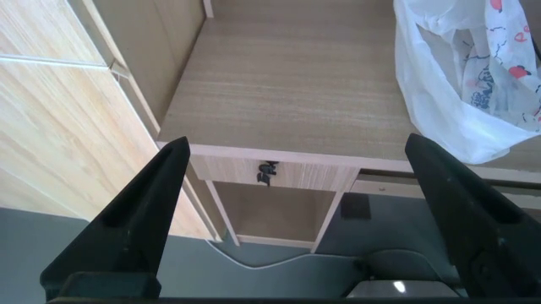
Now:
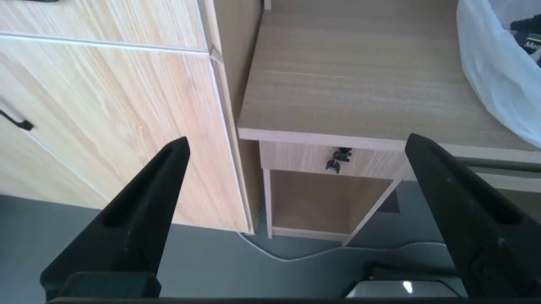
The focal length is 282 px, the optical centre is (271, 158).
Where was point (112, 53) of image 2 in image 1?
[14, 67]
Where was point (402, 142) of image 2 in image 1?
[325, 156]
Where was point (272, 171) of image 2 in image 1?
[214, 182]
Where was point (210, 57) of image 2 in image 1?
[111, 71]
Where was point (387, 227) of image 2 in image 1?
[357, 234]
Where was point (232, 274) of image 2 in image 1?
[197, 282]
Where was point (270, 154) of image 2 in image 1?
[203, 167]
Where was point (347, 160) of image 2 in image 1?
[274, 172]
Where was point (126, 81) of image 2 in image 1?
[39, 94]
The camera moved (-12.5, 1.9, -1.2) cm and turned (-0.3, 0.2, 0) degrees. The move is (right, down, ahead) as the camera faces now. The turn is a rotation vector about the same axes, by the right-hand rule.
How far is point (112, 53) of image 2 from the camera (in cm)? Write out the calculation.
Same point in image 1: (14, 67)
Lens distortion: small
Without the rotation = (14, 67) rotated by (0.3, -0.2, 0) degrees = (12, 65)
Disparity in x = 12 - 112 = -100 px
Pixels from centre = 12 - 271 = -259 px
Depth = (focal length × move right - pixels from centre × move ahead) / disparity = (282 × (-12.5) - (-259) × (-1.2)) / (-100) = (-3525 - 310.8) / (-100) = -3835.8 / (-100) = 38.4 cm
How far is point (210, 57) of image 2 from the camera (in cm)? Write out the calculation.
Same point in image 1: (111, 71)
Lens distortion: small
Without the rotation = (111, 71) rotated by (0.3, -0.2, 0) degrees = (109, 69)
Disparity in x = 109 - 210 = -101 px
Pixels from centre = 109 - 271 = -162 px
Depth = (focal length × move right - pixels from centre × move ahead) / disparity = (282 × (-12.5) - (-162) × (-1.2)) / (-101) = (-3525 - 194.4) / (-101) = -3719.4 / (-101) = 36.8 cm
